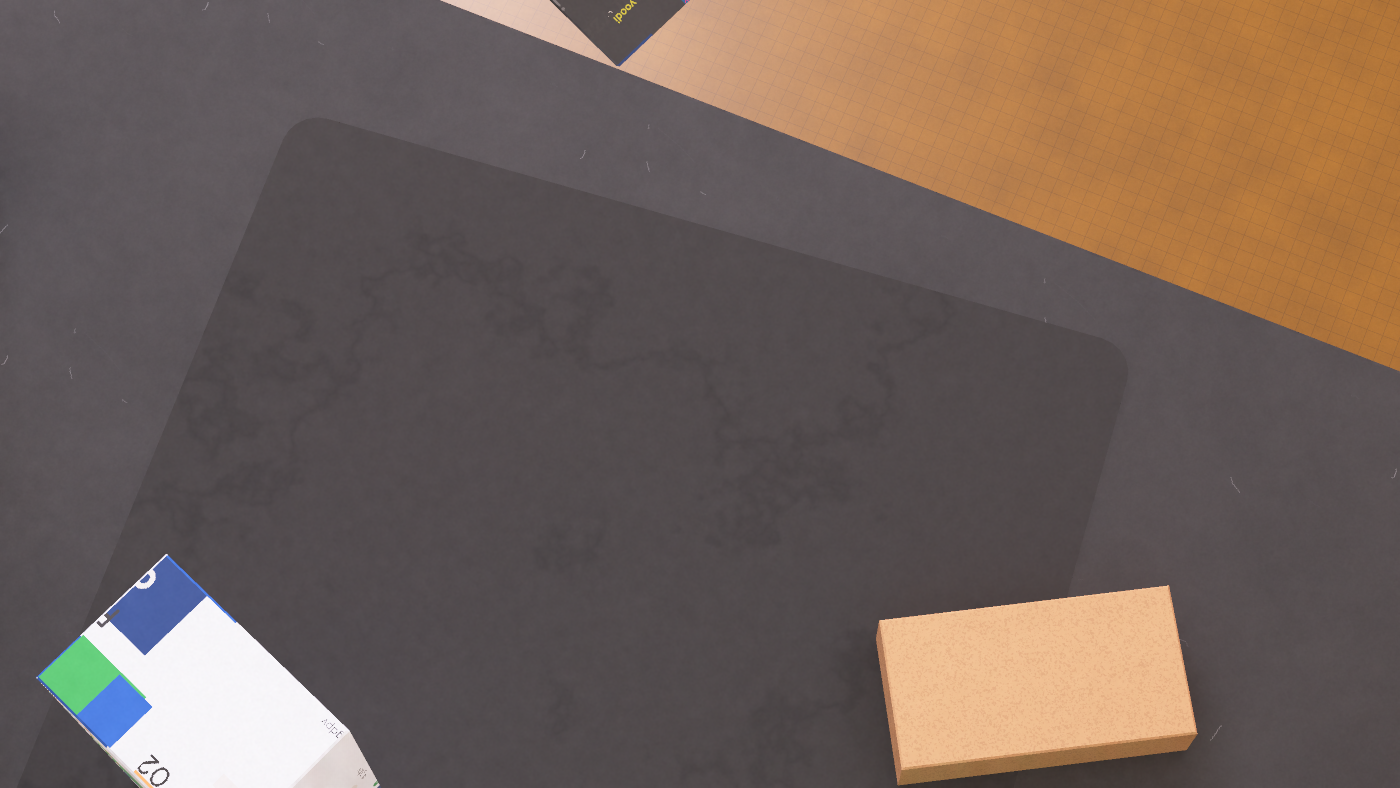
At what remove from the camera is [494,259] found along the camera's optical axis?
1167 millimetres

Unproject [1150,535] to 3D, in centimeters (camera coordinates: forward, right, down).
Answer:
(111.9, 18.7, 5.9)

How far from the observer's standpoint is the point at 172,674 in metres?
0.93

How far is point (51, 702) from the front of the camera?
43.27 inches

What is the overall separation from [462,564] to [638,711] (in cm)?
9.7

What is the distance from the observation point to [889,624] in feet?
3.53

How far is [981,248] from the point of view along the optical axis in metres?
1.17

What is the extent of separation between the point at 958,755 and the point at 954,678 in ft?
0.10

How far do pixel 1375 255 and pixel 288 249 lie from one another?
0.97m

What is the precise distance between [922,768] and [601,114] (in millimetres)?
329

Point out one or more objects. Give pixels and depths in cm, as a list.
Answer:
- box (1034, 685): 106.7 cm

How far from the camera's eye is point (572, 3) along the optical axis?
0.87m

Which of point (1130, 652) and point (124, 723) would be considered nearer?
point (124, 723)

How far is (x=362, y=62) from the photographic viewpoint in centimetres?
120.2

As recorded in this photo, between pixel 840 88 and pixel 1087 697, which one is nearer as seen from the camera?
pixel 1087 697

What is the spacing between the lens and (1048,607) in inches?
42.44

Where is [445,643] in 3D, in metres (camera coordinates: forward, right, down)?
(1.106, -0.104, 0.102)

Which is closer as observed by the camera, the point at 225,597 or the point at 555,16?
the point at 225,597
